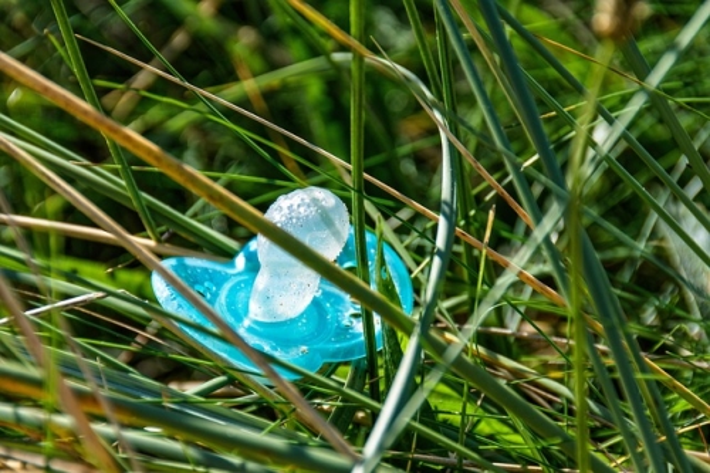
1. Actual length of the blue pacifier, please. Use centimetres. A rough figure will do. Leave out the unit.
4
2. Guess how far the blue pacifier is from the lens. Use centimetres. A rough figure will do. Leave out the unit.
27
